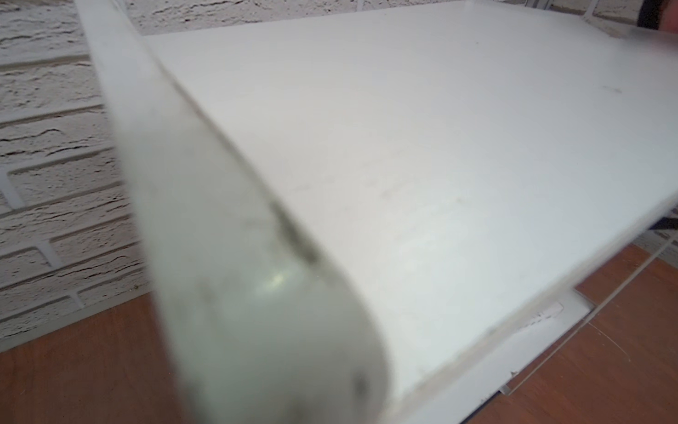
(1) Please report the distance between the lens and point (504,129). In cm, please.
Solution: About 9.5 cm.
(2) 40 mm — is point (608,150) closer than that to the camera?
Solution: Nope.
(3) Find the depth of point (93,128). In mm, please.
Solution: About 325 mm.
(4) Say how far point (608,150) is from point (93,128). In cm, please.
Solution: About 42.3 cm.
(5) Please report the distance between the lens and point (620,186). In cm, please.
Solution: About 8.0 cm.
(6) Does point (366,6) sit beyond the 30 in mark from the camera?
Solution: Nope.
